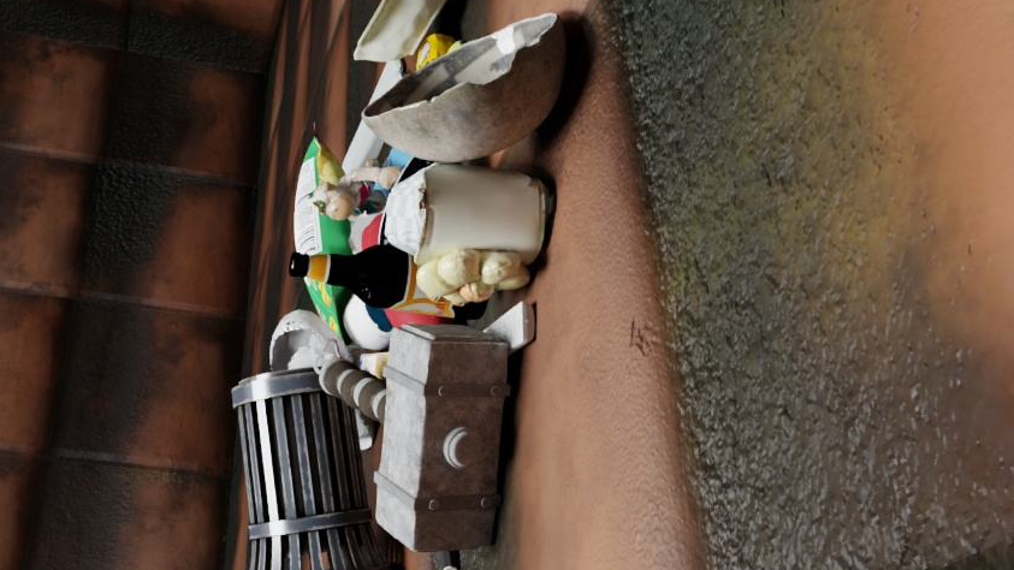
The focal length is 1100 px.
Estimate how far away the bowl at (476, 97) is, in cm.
90.8
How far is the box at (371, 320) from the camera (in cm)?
128.0
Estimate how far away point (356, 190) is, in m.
1.25
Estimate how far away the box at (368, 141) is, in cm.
155.8
